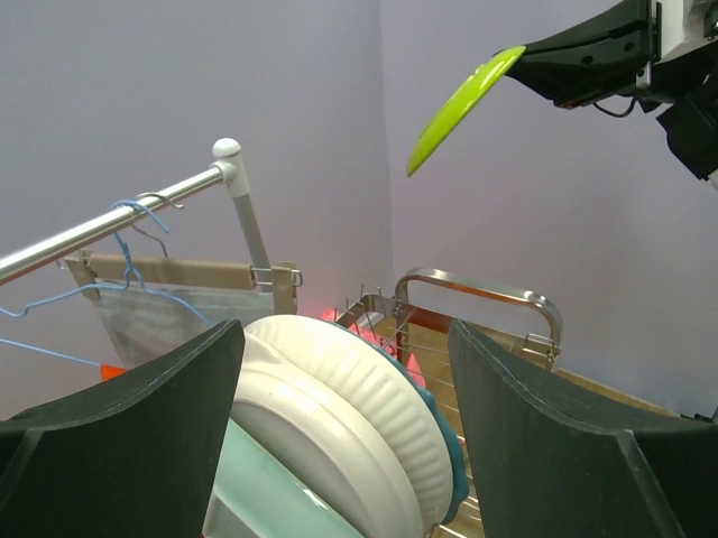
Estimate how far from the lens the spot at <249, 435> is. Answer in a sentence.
Its depth is about 287 millimetres.
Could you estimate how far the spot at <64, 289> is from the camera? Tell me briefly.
Somewhere near 589 millimetres.
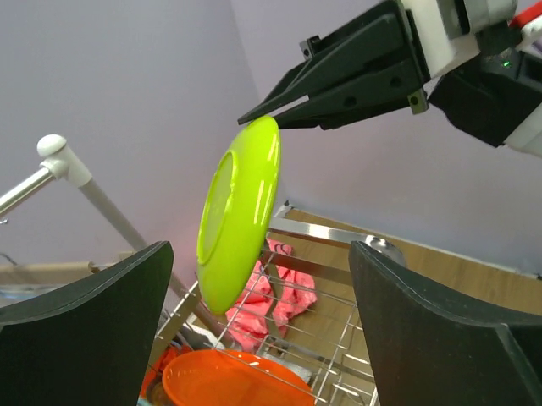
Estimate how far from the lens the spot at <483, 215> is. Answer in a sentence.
Its depth is about 739 millimetres.
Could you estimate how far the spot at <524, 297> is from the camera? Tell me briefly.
Somewhere near 685 millimetres.
